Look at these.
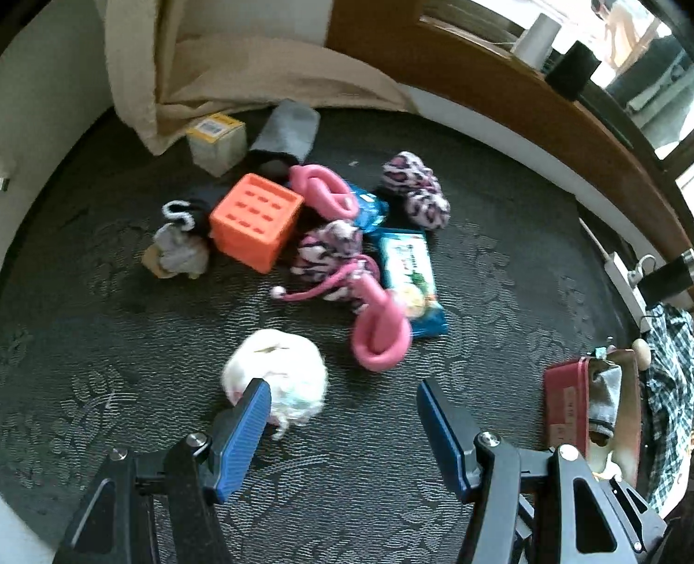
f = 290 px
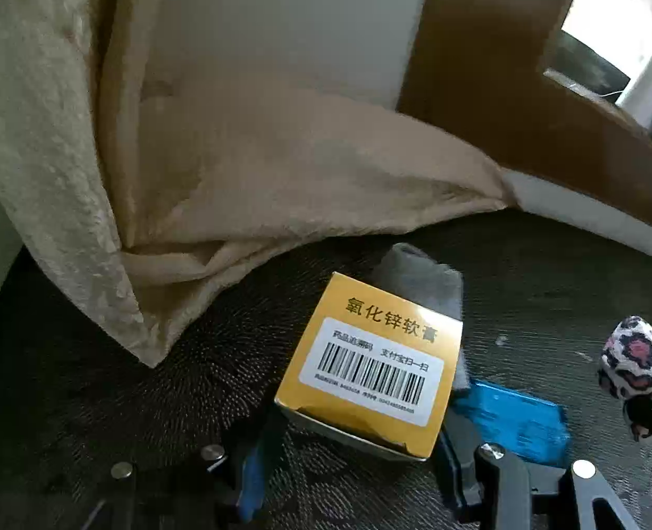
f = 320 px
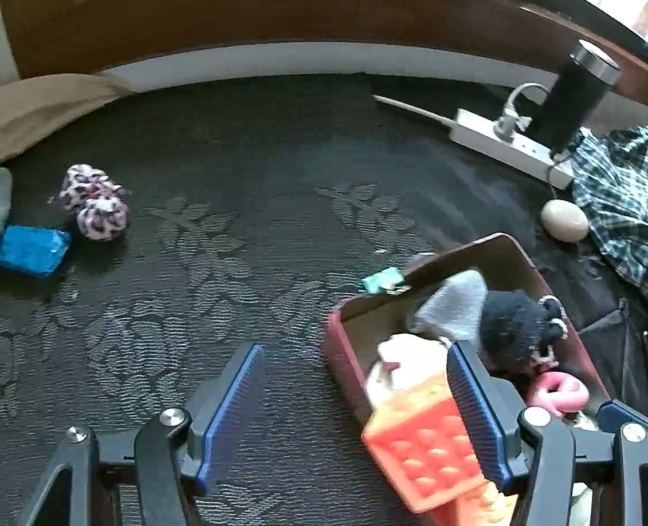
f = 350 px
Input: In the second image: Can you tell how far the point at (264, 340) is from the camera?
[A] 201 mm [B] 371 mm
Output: A
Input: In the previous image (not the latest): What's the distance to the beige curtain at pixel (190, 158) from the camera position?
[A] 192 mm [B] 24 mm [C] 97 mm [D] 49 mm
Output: A
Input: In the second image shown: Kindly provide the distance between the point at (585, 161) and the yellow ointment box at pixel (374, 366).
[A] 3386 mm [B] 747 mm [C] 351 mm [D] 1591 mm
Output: C
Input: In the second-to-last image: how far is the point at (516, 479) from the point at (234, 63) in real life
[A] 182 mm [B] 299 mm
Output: B
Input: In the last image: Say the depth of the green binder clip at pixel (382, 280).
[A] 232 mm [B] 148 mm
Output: A
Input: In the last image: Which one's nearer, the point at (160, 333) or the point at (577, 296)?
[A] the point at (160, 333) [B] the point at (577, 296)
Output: A
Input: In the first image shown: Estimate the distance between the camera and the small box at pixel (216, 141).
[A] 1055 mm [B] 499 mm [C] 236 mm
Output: C
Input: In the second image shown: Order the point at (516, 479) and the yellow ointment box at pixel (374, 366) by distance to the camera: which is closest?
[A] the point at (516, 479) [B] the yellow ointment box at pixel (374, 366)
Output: A
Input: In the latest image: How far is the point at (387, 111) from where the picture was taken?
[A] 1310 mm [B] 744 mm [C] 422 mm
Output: C
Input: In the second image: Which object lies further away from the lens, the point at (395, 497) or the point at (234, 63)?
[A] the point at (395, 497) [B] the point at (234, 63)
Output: B
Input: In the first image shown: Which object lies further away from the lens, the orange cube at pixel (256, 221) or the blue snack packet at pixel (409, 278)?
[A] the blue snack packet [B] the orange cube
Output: A
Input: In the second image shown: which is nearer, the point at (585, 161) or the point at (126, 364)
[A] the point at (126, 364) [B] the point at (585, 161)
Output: A
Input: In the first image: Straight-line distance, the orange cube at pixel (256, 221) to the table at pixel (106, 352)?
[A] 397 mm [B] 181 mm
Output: B
